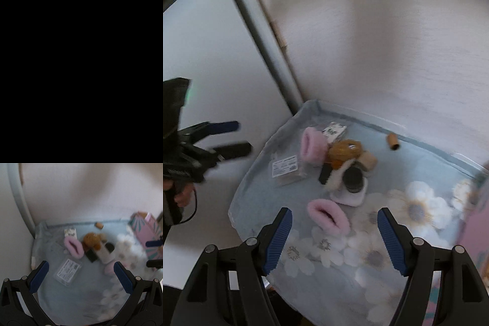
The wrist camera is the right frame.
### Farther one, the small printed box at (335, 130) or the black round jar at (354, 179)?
The small printed box.

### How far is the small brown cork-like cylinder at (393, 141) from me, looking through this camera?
Approx. 294 millimeters.

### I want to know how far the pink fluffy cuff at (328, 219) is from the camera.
Approx. 240 millimeters.

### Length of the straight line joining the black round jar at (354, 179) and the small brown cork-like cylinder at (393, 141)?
Approx. 126 millimeters.

